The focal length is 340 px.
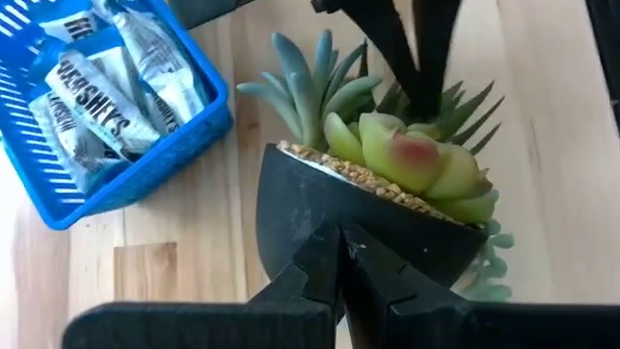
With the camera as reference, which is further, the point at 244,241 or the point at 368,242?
the point at 244,241

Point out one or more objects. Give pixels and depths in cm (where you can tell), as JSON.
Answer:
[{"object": "small green plant", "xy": [403, 145], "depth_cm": 11.7}, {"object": "dark pot", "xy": [362, 223]}, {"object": "candy", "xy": [100, 77], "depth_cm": 18.5}]

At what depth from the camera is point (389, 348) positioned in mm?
62

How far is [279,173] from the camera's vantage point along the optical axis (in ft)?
0.409

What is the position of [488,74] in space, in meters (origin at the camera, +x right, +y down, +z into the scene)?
(0.108, -0.061, 0.203)

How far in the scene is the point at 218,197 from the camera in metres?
0.211

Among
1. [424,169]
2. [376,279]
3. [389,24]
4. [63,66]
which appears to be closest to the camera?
[376,279]

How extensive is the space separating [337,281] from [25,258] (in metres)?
0.248

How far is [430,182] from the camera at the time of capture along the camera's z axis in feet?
0.385

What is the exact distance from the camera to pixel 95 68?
18.6cm

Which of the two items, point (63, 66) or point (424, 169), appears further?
point (63, 66)

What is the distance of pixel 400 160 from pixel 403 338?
0.234 feet

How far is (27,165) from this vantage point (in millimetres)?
172

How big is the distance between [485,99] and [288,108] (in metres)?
0.123

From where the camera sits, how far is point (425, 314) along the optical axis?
0.049m

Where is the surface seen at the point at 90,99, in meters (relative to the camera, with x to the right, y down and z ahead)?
(-0.120, -0.041, 0.183)

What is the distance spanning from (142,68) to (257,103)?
0.068m

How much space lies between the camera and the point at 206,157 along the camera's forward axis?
0.709 feet
